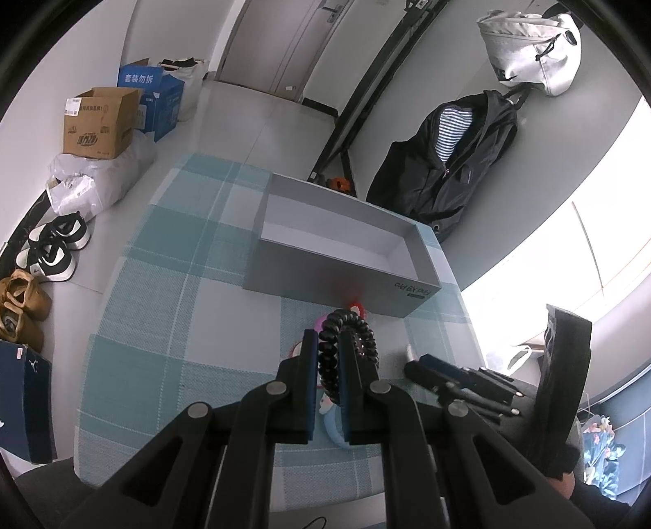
In this image, pixel <433, 187> is behind pixel <216, 217> by roughly 9.4 inches.
In this image, pixel <515, 250> is behind pixel <124, 353> by roughly 10.1 inches.
In this image, pixel <506, 350> is behind pixel <229, 286> by roughly 13.9 inches.
In this image, the depth of pixel <504, 162> is roughly 16.7 inches.
The estimated distance from pixel <506, 350> to pixel <433, 187> is 19.9 inches.
